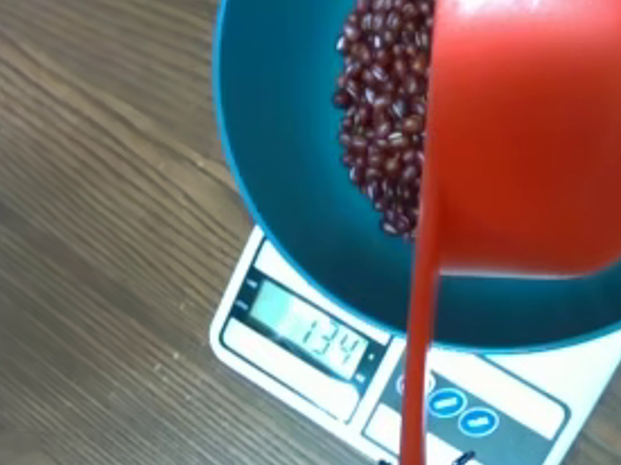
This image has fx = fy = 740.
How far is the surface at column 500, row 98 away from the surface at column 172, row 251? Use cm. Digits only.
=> 27.2
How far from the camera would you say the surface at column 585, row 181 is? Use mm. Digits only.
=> 93
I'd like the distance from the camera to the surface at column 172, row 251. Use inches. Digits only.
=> 13.7
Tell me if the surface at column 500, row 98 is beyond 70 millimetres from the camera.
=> yes
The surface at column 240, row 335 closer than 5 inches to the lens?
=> no
